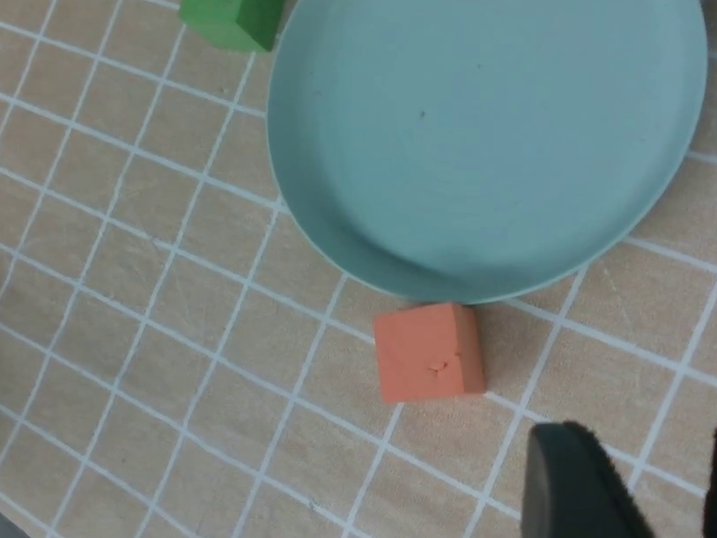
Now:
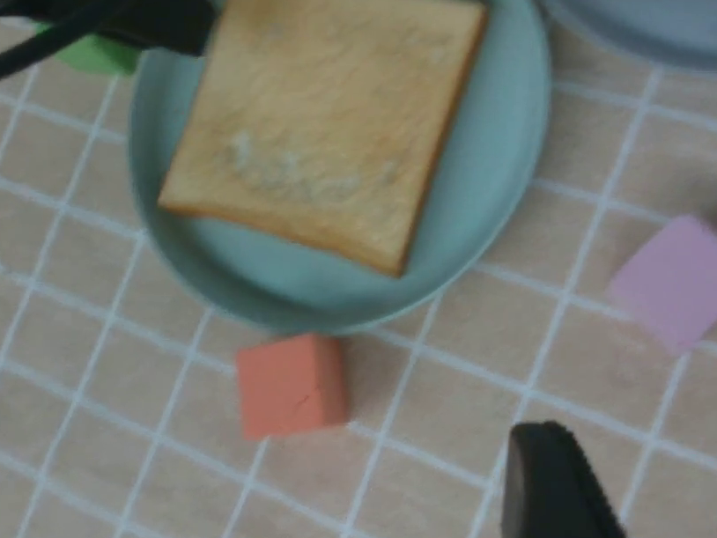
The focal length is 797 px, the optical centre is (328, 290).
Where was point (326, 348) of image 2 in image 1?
[463, 317]
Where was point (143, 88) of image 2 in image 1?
[287, 58]
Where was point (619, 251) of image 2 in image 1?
out of view
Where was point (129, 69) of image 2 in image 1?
[268, 46]
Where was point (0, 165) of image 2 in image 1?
[144, 138]
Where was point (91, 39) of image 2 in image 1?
[240, 10]
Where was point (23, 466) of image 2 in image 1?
[166, 420]
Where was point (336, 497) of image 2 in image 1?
[471, 465]
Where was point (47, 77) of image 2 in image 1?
[188, 55]
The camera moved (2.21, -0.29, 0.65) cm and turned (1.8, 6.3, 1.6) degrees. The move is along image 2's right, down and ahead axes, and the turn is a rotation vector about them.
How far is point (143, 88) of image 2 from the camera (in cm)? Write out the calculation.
Match in image 1: (287, 58)
Lens distortion: small
With the camera's turn undone = (287, 58) rotated by (-1.8, -6.3, -1.6) degrees = (193, 85)
Parallax in x = 193 - 143 = 50 px
Pixels from centre = 193 - 328 = -135 px
Depth = (focal length * move right - pixels from centre * move ahead) / parallax = (797 * 2.21 - (-135) * 0.65) / 50 = (1761.37 - (-87.75)) / 50 = 1849.12 / 50 = 37.0 cm
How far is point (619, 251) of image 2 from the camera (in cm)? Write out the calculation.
Match in image 1: out of view, so can't triangulate
Depth by eye ~ 31.5 cm
